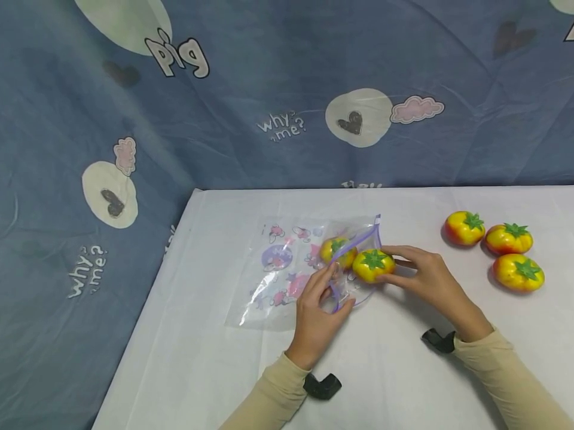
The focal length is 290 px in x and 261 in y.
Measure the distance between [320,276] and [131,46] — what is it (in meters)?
0.496

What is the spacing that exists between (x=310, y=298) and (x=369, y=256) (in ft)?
0.422

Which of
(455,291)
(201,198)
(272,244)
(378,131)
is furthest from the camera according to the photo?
(201,198)

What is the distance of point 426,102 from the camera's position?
481 mm

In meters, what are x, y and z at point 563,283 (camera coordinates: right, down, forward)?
(0.470, 0.131, 0.442)

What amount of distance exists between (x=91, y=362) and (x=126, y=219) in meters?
0.251

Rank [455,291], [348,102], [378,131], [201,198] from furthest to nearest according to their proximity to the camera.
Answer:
[201,198], [378,131], [348,102], [455,291]

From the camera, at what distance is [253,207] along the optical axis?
2.302 ft

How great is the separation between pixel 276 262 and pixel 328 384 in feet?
0.850

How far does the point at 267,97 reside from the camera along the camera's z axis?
50.5 centimetres

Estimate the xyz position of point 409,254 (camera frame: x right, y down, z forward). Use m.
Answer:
(0.192, 0.069, 0.434)

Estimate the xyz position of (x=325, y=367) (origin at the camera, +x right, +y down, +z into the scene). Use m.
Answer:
(0.063, 0.276, 0.466)

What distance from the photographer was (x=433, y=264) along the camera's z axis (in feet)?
1.362

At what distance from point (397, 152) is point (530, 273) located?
1.106ft

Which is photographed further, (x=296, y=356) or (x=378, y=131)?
(x=378, y=131)

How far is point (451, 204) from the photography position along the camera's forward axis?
23.10 inches

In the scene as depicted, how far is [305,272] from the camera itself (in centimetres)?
57.8

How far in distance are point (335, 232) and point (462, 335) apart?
1.000 feet

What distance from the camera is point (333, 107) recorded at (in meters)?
0.497

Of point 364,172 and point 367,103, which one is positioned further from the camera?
point 364,172

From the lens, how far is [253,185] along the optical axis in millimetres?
714

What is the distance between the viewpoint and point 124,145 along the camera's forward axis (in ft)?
1.926

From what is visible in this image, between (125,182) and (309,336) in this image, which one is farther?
(125,182)
